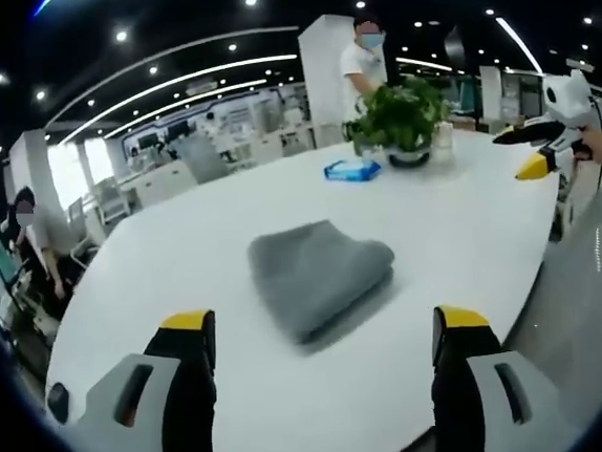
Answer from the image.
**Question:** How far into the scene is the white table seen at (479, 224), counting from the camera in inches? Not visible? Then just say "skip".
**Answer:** 13.4

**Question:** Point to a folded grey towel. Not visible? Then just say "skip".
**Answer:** (320, 273)

